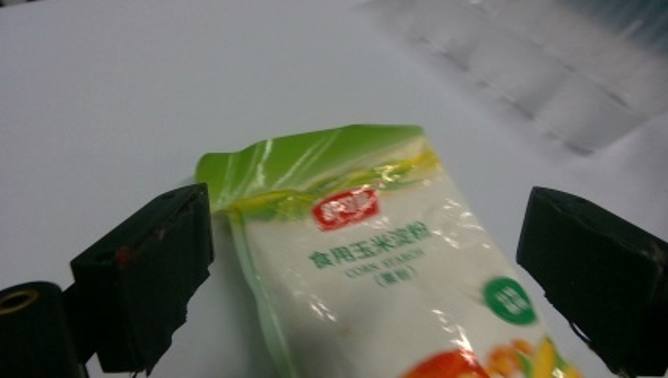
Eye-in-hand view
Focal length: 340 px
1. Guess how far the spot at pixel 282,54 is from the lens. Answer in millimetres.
Looks like 290 mm.
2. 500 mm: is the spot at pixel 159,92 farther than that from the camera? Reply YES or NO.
NO
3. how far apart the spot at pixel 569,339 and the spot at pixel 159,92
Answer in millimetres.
Around 305 mm.
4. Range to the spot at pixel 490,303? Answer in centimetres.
Maybe 15.6 cm.
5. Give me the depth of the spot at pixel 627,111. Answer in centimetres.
About 24.2 cm from the camera.
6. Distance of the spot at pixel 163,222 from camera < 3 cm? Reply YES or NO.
NO
